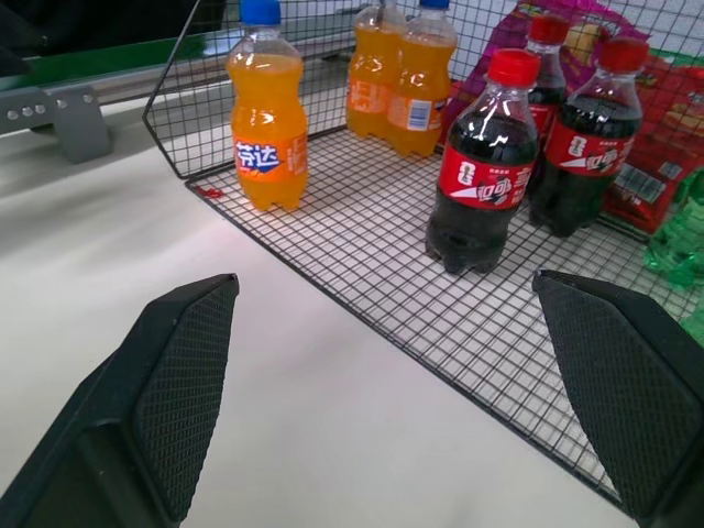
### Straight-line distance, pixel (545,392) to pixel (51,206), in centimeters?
40.6

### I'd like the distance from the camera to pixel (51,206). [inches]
14.4

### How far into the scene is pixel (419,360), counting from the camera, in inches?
10.7

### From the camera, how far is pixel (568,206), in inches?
14.3

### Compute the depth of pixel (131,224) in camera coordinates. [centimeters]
35.5

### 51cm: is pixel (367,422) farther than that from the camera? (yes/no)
No

